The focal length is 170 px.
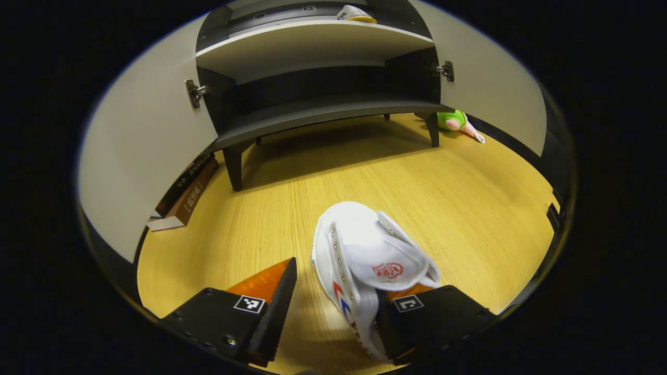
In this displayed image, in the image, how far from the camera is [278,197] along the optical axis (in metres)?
0.280

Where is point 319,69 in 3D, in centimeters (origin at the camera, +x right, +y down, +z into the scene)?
(-3.5, -39.5, 36.0)

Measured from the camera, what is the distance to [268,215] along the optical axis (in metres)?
0.249

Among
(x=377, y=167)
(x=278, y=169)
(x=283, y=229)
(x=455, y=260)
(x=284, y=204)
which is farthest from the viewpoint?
(x=278, y=169)

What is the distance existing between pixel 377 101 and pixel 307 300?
14.86 inches

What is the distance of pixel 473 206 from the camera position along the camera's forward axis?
7.60 inches

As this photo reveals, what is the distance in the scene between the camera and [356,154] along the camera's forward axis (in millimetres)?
360

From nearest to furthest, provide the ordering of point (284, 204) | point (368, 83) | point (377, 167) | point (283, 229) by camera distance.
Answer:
1. point (283, 229)
2. point (284, 204)
3. point (377, 167)
4. point (368, 83)

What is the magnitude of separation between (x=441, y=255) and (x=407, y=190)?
12.9 centimetres

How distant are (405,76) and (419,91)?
0.249ft

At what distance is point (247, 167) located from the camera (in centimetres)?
39.2

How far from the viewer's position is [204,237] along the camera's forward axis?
219mm

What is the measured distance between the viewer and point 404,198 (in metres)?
0.237

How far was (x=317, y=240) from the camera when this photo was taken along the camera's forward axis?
6.87 inches

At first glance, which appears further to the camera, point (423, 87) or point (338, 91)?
point (338, 91)

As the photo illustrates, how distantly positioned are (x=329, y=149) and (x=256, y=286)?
1.203 ft

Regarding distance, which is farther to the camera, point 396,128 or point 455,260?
point 396,128

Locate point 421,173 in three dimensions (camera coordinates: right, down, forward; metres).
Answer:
(0.166, -0.035, 0.278)

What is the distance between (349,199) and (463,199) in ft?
0.633

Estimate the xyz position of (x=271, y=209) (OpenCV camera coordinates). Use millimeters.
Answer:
(-99, 36, 260)

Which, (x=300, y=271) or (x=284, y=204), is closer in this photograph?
(x=300, y=271)

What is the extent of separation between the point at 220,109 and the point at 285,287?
1.178 ft

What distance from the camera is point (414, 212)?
21.2 cm
